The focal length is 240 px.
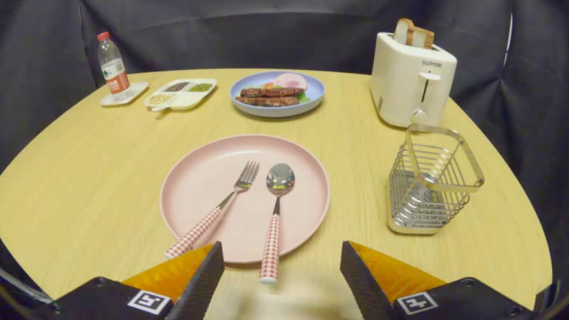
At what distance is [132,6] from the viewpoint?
0.575 metres

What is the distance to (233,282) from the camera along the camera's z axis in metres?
0.199

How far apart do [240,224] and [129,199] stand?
0.561 feet

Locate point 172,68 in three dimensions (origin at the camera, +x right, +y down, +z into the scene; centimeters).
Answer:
(-43.8, -39.7, 77.8)

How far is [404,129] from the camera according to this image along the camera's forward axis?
1.333 feet

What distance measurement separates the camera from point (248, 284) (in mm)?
198

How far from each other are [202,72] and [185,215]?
22.62 inches

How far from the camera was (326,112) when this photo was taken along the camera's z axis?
454 millimetres

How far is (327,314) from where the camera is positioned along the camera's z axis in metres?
0.169

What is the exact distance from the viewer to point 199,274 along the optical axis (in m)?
0.100

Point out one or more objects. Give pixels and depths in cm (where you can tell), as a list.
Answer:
- fork [217, 212]: 24.6 cm
- round light-wood tabletop [93, 196]: 27.4 cm
- cream toaster [411, 82]: 33.2 cm
- small water bottle [112, 65]
- wire cutlery holder [430, 188]
- pink plate [204, 177]: 30.6 cm

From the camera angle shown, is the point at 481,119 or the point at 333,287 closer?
the point at 333,287

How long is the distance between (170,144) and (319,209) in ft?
0.925

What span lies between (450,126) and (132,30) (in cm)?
111.7

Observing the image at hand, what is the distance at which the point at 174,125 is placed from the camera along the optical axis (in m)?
0.425

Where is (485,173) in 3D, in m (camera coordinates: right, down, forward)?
(0.339, 0.036, 0.293)

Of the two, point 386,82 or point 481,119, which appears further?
point 481,119

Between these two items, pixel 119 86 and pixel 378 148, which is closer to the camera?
pixel 378 148
